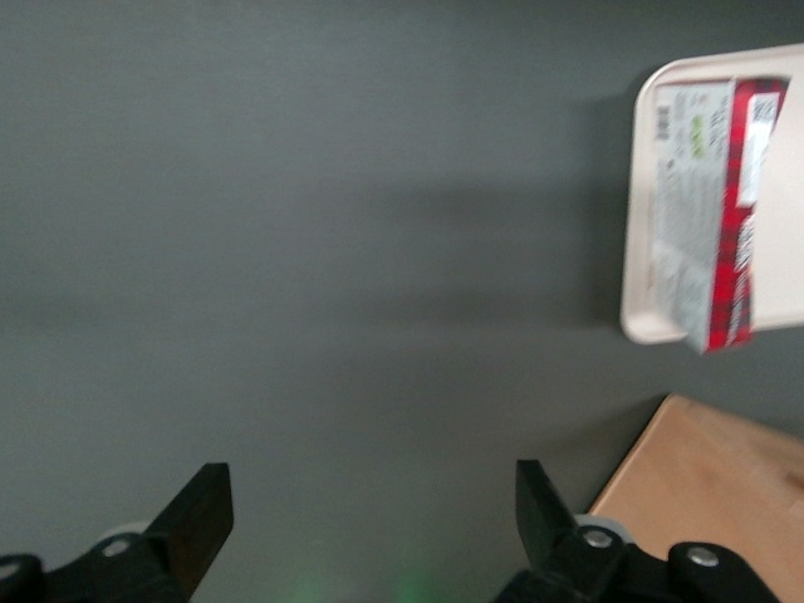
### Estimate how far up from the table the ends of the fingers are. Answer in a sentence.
I'd estimate 0.319 m.

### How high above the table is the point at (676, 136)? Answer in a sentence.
It's 0.031 m up.

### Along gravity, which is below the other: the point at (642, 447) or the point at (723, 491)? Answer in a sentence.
The point at (642, 447) is lower.

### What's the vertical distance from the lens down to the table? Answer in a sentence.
It's 0.450 m up.

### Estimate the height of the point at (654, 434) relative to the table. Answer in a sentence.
It's 0.021 m up.

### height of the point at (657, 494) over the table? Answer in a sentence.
It's 0.069 m up.

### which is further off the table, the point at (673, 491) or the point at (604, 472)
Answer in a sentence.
The point at (673, 491) is higher.

